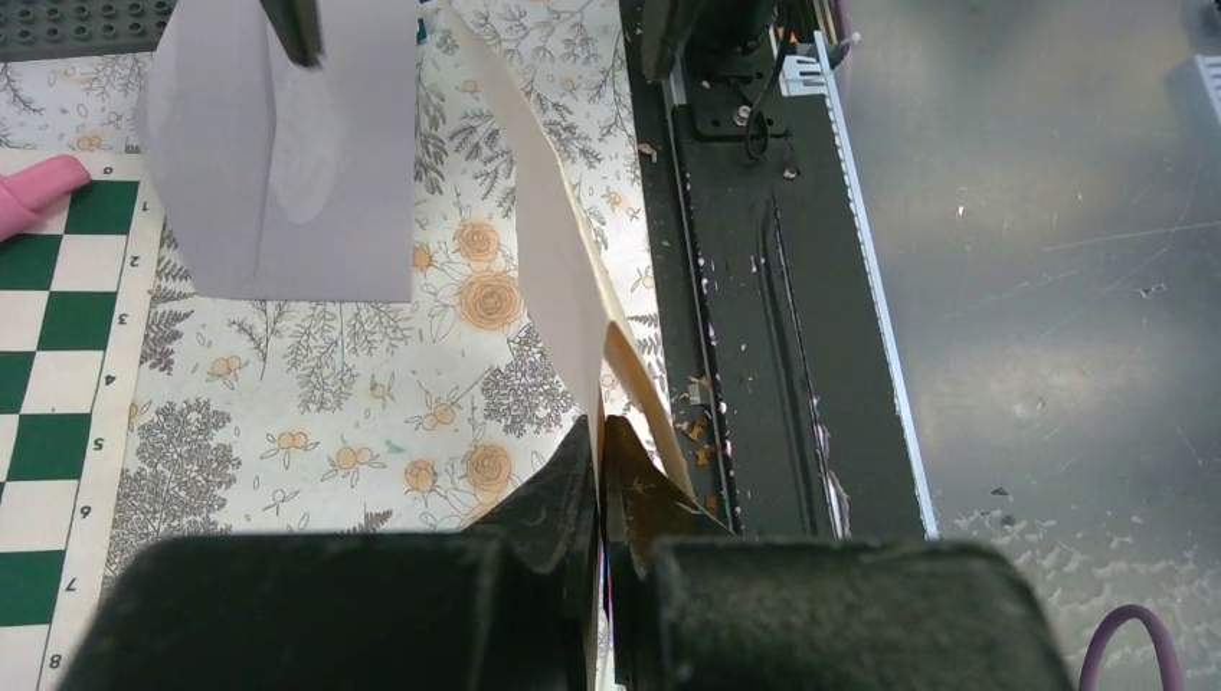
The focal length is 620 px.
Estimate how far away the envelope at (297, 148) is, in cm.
36.6
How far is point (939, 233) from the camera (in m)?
0.448
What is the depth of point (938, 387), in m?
0.415
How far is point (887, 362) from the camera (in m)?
0.415
